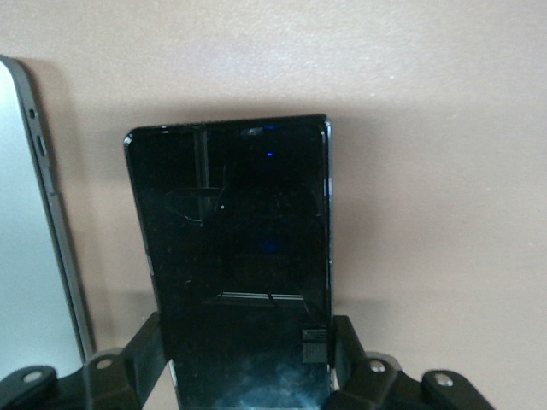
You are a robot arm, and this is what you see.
Between the black phone at pixel (231, 248) and the surface at (501, 389), the one more in the foreground is the black phone at pixel (231, 248).
The estimated depth of the surface at (94, 43) from the camera is 12.3cm.
Comparing the surface at (176, 160) with the surface at (108, 191), the object at greater depth is the surface at (108, 191).
The depth of the surface at (16, 315) is 15.5cm.
The distance from the camera to the surface at (407, 196) is 13.5cm.
In this image, the depth of the surface at (16, 300) is roughly 15.2cm.
